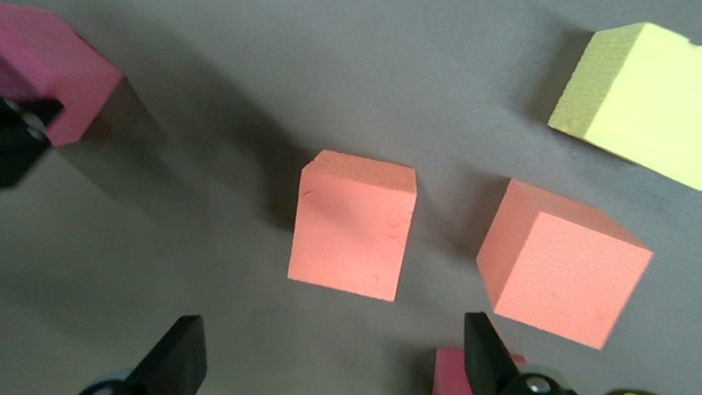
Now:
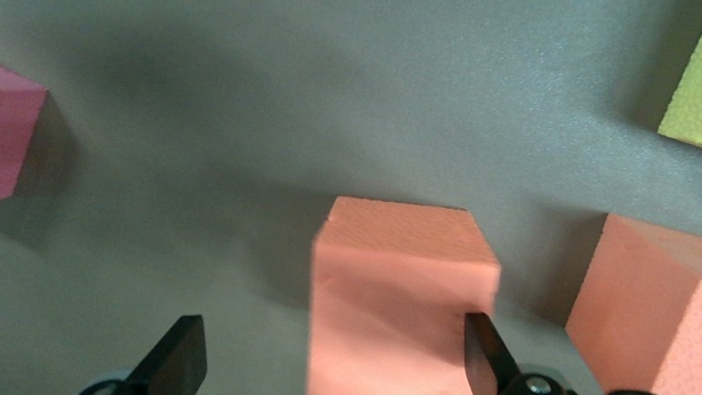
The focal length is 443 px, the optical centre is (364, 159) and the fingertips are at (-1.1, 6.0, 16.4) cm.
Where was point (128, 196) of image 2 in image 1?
[174, 148]
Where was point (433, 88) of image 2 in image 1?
[396, 79]
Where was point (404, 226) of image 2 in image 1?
[363, 169]
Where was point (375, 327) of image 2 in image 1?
[335, 229]
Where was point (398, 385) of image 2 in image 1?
[347, 268]
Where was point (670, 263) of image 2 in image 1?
[530, 204]
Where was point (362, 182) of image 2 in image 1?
[341, 141]
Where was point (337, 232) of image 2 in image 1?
[317, 166]
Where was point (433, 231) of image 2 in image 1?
[382, 174]
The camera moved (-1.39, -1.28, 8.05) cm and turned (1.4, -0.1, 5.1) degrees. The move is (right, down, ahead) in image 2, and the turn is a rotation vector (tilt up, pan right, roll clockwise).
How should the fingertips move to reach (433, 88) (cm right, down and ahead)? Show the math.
In image 1: (396, 79)
Lens distortion: small
With the camera's turn undone = (396, 79) rotated by (-1.4, 0.1, -5.1) degrees = (390, 88)
Disparity in x = 390 − 433 = -43 px
Pixels from centre = 390 − 364 = 26 px
Depth = (focal length × move right − pixels from centre × move ahead) / disparity = (443 × (-1.39) − 26 × 8.05) / (-43) = (-615.77 − 209.3) / (-43) = -825.07 / (-43) = 19.2 cm
Right of the camera = (x − centre x) × depth / focal length = (433 − 364) × 19.2 / 443 = 3.0 cm
Down from the camera = (y − centre y) × depth / focal length = (88 − 159) × 19.2 / 443 = -3.1 cm
From the fingertips = (right, down, depth) − fingertips = (3.0, -3.1, 19.2) − (-1.1, 6.0, 16.4) = (4.1, -9.1, 2.8) cm
Is that point where the fingertips would close? no
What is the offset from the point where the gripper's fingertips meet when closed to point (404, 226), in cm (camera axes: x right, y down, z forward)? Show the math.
In image 1: (363, 169)
Lens distortion: small
With the camera's turn undone = (363, 169) rotated by (-1.4, 0.1, -5.1) degrees = (365, 180)
Disparity in y = 180 − 226 = -46 px
Pixels from centre = 180 − 159 = 21 px
Depth = (focal length × move down − pixels from centre × move ahead) / disparity = (443 × (-1.28) − 21 × 8.05) / (-46) = (-567.04 − 169.05) / (-46) = -736.09 / (-46) = 16.0 cm
Right of the camera = (x − centre x) × depth / focal length = (404 − 364) × 16.0 / 443 = 1.4 cm
Down from the camera = (y − centre y) × depth / focal length = (226 − 159) × 16.0 / 443 = 2.4 cm
From the fingertips = (right, down, depth) − fingertips = (1.4, 2.4, 16.0) − (-1.1, 6.0, 16.4) = (2.5, -3.6, -0.4) cm
Is that point where the fingertips would close? no
